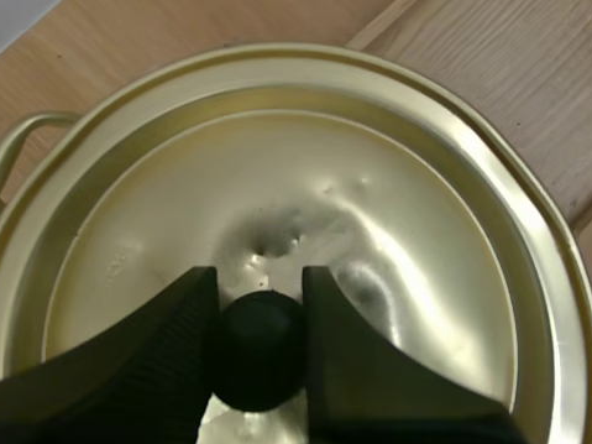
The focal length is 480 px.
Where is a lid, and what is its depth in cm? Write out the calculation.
Pixel: (260, 162)
Edges: (11, 201), (585, 274)
Size in pixels = sqrt((585 - 11)**2 + (274 - 201)**2) = 579 px
Actual size ~ 15.7 cm
Depth = focal length * actual size / size in pixels = 480 * 15.7 / 579 = 13.0 cm
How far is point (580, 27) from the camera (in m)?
0.27
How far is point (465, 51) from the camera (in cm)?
27.1
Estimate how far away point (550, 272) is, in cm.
12.5
